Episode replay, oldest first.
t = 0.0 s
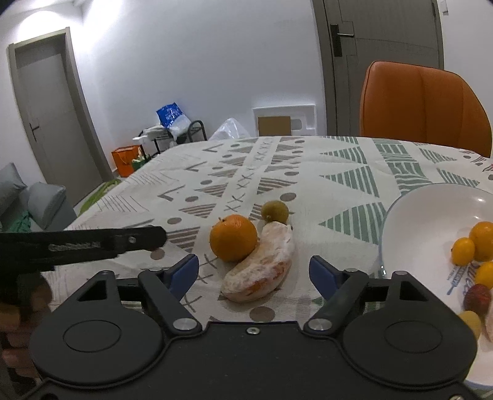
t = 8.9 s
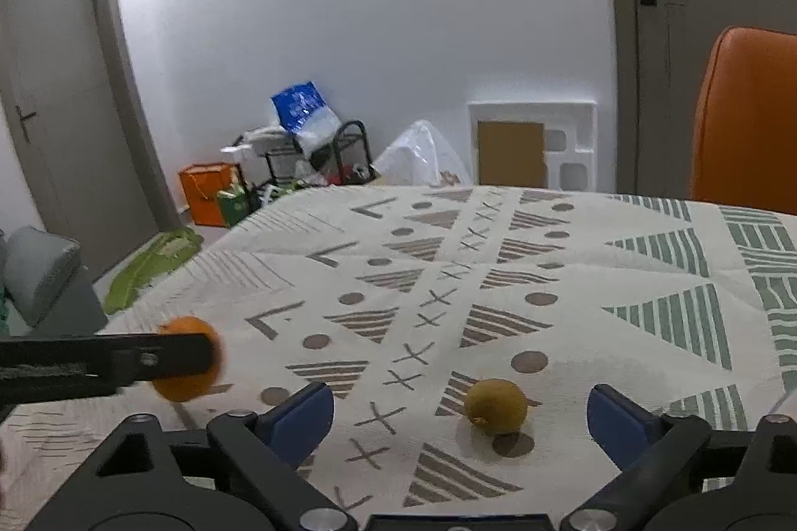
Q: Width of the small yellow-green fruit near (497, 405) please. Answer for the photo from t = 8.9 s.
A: 2.9 cm
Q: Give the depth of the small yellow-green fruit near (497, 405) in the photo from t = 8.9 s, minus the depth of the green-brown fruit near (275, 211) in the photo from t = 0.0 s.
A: -3.3 cm
